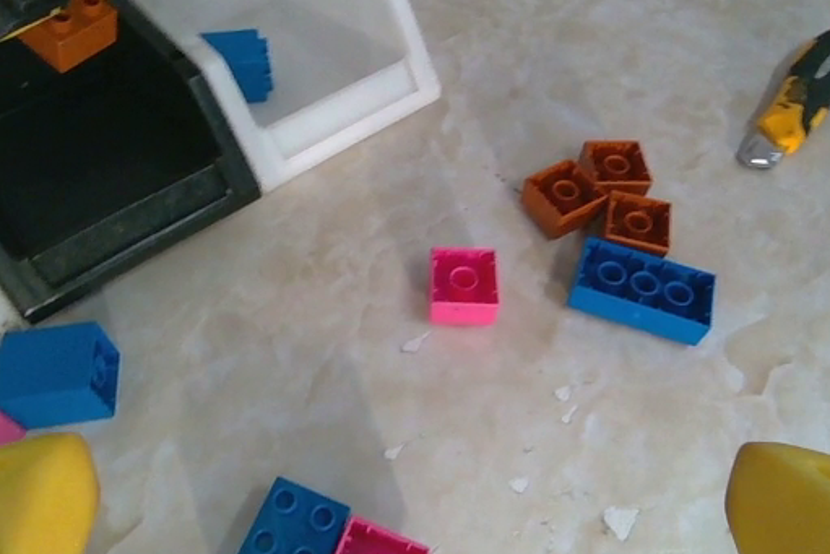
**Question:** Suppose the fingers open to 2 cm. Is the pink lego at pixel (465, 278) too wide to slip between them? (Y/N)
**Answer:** Y.

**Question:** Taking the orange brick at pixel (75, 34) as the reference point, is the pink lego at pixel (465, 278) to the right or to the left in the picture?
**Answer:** Right.

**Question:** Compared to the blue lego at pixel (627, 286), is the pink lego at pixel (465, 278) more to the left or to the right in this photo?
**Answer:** Left.

